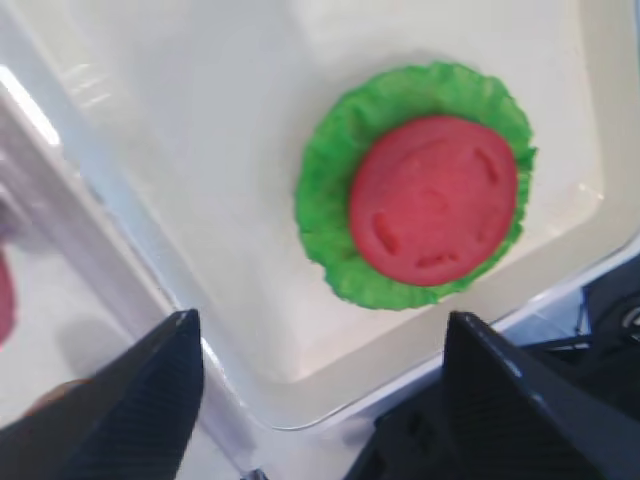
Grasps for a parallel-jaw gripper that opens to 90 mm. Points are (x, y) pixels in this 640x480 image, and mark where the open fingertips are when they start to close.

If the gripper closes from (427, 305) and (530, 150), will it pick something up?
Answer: No

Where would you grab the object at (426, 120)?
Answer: [[374, 278], [486, 115]]

